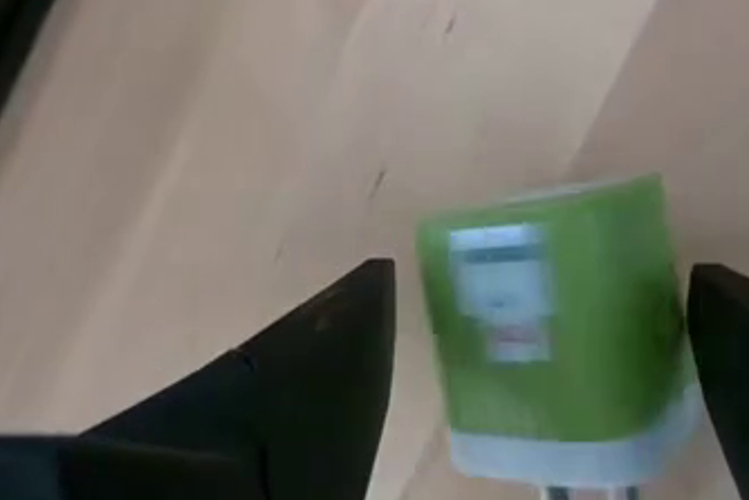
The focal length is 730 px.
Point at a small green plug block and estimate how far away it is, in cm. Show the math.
Location: (552, 321)
Endpoints: (536, 193), (585, 489)
Span in the image = sqrt((585 - 536)^2 + (489 - 193)^2) = 300 px
Real span ≈ 4.0 cm
Distance from the camera = focal length * real span / span in the image = 730 * 4.0 / 300 = 9.7 cm
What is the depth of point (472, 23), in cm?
12.4
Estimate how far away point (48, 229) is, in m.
0.129
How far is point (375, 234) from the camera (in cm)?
12.6
